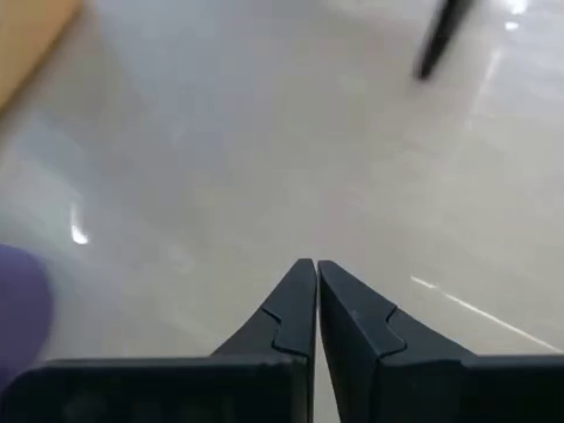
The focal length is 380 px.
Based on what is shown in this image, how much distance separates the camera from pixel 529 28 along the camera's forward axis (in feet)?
0.925

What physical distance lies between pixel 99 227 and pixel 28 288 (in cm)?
5.9

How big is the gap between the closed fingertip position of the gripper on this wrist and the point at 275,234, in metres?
0.154

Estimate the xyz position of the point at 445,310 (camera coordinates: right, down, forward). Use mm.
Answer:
(101, 61, 233)

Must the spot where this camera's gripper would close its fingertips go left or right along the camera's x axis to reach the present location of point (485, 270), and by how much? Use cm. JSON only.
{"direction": "right", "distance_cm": 11.5}

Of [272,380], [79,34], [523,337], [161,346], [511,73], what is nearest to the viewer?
[272,380]

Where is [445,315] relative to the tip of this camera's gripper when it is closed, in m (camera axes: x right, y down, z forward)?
(0.088, 0.045, 0.123)

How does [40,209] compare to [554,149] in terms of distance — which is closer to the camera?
[554,149]

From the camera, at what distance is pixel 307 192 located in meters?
0.268

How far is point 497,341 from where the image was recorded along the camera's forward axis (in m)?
0.224

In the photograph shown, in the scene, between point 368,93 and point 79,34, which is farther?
point 79,34

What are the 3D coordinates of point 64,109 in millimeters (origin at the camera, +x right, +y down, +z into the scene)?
(-181, -84, 319)

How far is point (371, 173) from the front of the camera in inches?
10.45

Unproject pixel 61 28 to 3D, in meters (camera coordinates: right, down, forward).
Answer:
(-0.195, -0.161, 0.340)

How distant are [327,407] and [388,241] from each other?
0.108 meters

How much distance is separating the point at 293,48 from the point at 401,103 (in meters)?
0.097

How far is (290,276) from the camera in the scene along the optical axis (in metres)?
0.092

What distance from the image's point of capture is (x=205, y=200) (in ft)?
0.909

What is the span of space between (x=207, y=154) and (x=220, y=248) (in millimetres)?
73

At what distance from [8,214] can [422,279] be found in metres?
0.308

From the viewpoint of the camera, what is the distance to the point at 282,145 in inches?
11.08

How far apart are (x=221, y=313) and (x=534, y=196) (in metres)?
0.218

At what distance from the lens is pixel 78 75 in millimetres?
327

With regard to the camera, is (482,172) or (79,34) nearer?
(482,172)

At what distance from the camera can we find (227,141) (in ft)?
0.947

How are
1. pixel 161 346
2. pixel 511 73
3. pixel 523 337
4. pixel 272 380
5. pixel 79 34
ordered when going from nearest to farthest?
pixel 272 380, pixel 523 337, pixel 161 346, pixel 511 73, pixel 79 34

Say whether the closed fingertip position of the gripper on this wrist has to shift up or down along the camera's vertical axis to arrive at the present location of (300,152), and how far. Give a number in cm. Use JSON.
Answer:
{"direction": "up", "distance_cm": 6.2}
